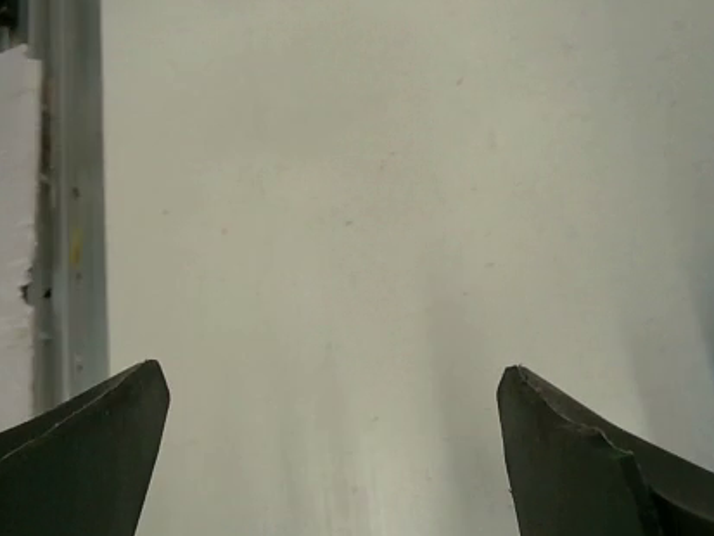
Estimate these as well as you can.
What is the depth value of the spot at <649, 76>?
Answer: 316 millimetres, roughly.
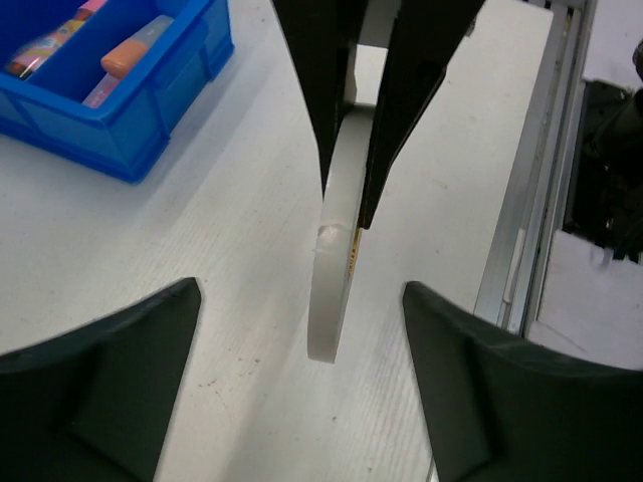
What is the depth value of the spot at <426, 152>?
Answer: 369 millimetres, roughly.
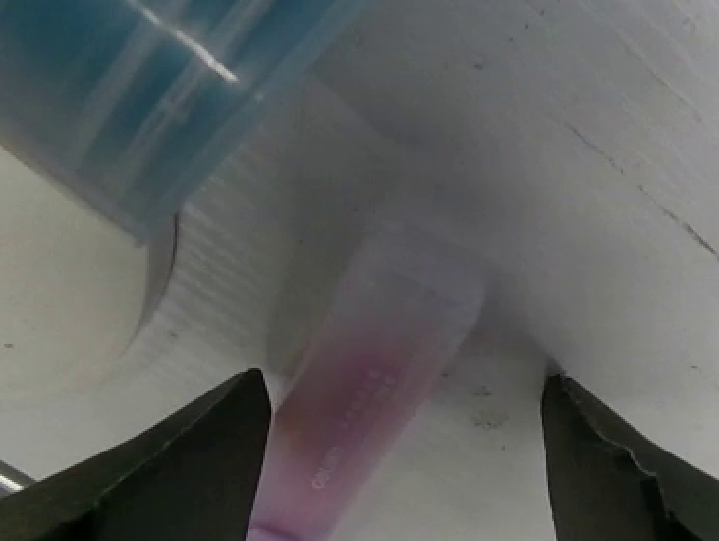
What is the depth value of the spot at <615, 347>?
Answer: 136 millimetres, roughly.
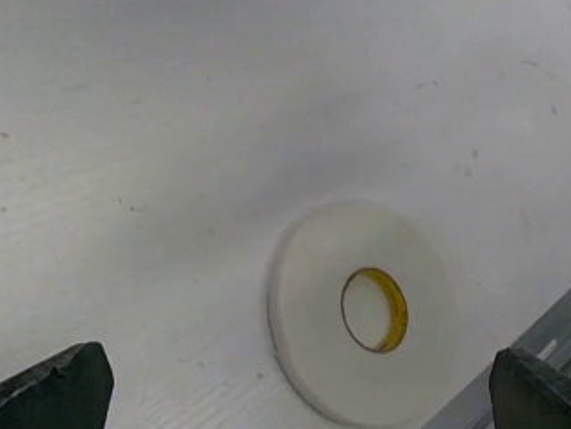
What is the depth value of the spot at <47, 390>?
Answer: 119 millimetres, roughly.
